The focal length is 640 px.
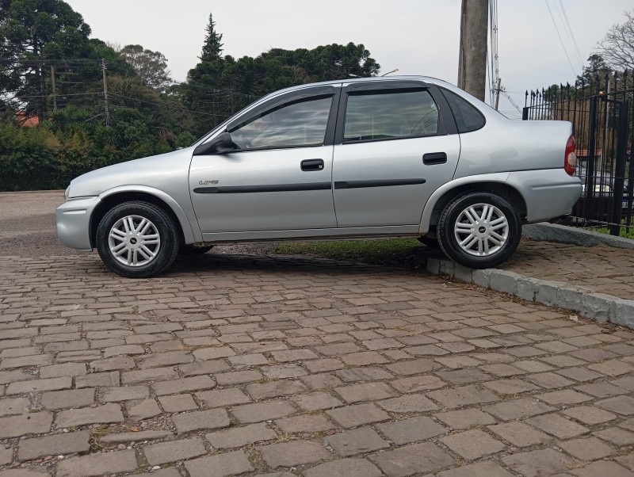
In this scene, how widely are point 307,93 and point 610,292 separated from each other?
326cm

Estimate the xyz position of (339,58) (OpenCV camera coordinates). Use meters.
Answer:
(2.06, -16.40, 58.56)

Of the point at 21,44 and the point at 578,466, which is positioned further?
the point at 21,44

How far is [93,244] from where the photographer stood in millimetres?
6309

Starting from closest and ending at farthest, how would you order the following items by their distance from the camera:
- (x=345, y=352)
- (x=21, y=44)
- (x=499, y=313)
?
(x=345, y=352) < (x=499, y=313) < (x=21, y=44)

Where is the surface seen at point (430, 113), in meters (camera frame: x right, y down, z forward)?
(1.07, -1.17, 6.05)

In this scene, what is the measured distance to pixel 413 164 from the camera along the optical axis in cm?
587

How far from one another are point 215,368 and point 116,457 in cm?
108

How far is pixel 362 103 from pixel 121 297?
284cm

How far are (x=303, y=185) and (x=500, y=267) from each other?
1.98 metres

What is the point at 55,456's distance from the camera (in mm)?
2629

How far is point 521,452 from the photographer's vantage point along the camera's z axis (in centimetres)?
268

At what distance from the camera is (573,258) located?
6.39 metres

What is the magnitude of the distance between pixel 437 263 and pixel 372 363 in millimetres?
2866

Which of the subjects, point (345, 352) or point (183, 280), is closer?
point (345, 352)

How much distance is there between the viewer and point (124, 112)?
2158 inches

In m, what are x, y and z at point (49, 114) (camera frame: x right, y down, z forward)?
(-20.84, -9.67, 50.16)

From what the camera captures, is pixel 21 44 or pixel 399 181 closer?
pixel 399 181

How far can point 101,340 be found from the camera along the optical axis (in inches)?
165

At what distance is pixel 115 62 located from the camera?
64.1m

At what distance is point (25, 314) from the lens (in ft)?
16.0

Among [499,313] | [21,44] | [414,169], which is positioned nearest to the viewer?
[499,313]

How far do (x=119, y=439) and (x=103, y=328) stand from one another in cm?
182
